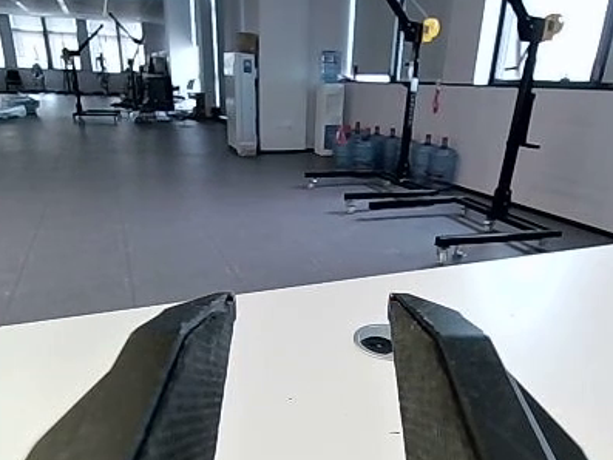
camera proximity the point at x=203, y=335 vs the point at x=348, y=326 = The point at x=203, y=335.
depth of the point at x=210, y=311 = 0.09 metres.
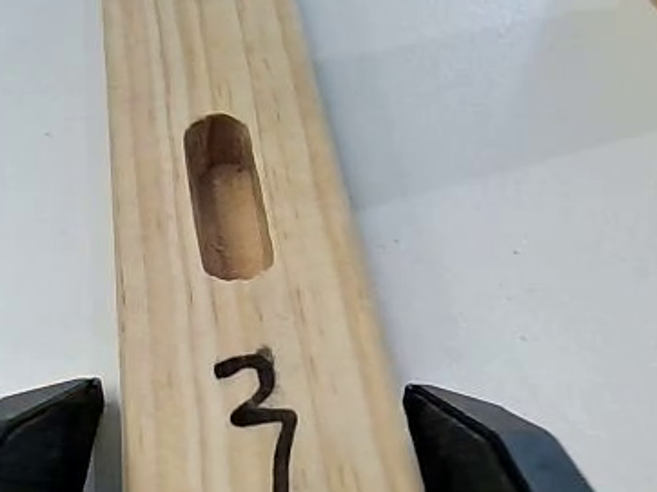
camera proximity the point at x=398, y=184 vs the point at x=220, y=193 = The point at x=220, y=193.
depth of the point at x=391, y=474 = 0.07 metres.
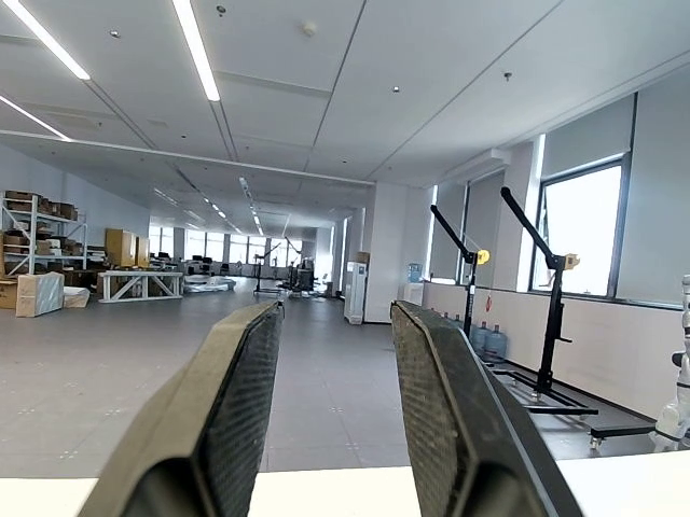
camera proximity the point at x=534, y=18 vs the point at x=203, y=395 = The point at x=203, y=395.
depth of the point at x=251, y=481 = 0.08 metres.
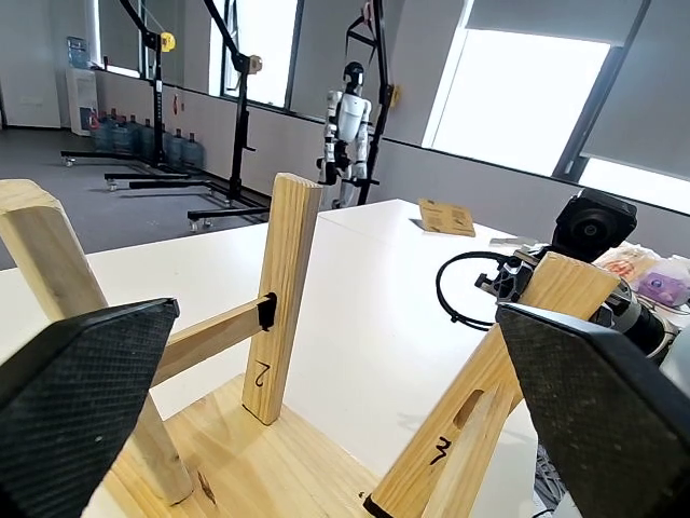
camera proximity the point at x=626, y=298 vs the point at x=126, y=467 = The point at x=126, y=467.
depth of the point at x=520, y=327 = 0.09 metres.
